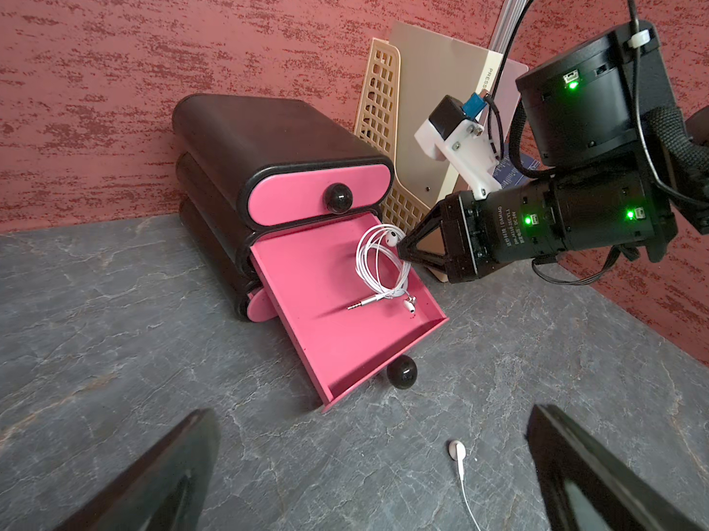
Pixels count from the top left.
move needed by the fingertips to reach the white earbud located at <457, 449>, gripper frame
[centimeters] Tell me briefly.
It's 7.9 cm right, 22.0 cm down and 13.0 cm forward.
